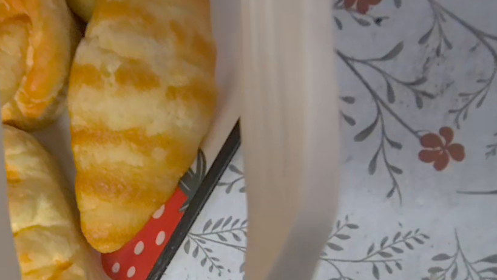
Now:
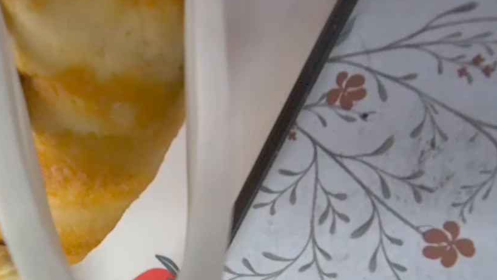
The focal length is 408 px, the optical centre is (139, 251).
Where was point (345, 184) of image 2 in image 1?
[354, 88]
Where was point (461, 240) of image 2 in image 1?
[453, 145]
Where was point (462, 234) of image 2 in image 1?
[455, 140]
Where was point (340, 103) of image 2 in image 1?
[356, 7]
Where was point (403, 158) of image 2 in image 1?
[410, 64]
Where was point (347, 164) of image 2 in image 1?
[357, 67]
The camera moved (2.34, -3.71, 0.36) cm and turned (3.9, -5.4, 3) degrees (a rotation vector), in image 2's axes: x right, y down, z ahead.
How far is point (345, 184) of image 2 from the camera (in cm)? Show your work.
In image 1: (354, 88)
Lens distortion: small, but non-square pixels can throw off triangulation
Estimated depth ≈ 18.5 cm
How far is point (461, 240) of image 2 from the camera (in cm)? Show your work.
In image 1: (453, 145)
Lens distortion: small, but non-square pixels can throw off triangulation
Estimated depth ≈ 17.3 cm
